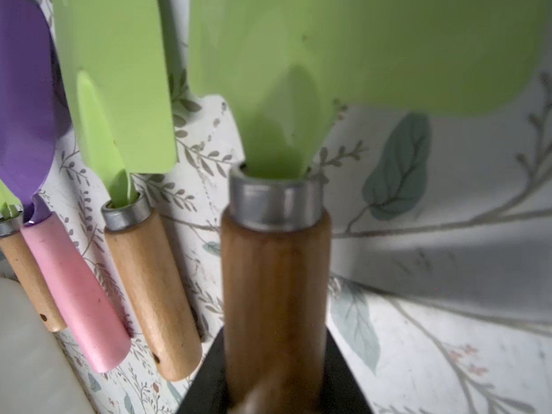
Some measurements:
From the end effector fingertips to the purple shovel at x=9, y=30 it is 16.4 cm.
